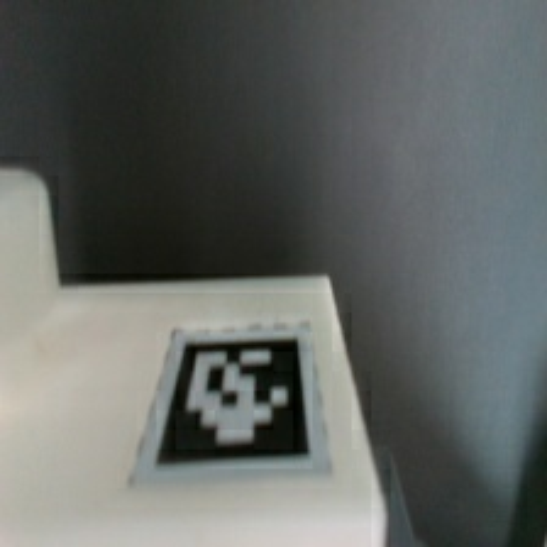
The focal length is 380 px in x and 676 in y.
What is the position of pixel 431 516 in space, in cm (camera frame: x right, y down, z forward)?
(6.2, 5.6, 15.7)

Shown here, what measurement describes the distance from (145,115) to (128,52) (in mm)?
11

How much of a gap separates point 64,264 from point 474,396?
14.8 centimetres

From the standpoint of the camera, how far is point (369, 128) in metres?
0.126

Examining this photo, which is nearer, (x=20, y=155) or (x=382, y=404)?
(x=20, y=155)

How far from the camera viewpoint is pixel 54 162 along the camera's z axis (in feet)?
0.377

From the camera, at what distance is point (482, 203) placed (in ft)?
0.444

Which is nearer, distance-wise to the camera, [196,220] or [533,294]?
[196,220]

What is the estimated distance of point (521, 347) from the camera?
0.148 metres

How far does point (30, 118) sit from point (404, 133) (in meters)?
0.114

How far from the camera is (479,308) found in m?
0.143

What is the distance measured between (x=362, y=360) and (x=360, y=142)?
44 mm

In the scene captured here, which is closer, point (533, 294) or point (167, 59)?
point (167, 59)

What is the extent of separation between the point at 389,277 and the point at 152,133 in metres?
0.083

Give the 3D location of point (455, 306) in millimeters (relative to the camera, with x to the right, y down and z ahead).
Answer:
(65, 8, 141)

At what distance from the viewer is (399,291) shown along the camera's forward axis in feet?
0.451

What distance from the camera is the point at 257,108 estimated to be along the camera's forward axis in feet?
0.394

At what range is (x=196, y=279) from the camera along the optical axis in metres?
0.127

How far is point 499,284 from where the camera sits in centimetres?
14.2

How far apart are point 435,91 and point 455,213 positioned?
2.6 cm

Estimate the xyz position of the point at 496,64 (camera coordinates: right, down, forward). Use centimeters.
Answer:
(7.2, -3.8, 12.7)
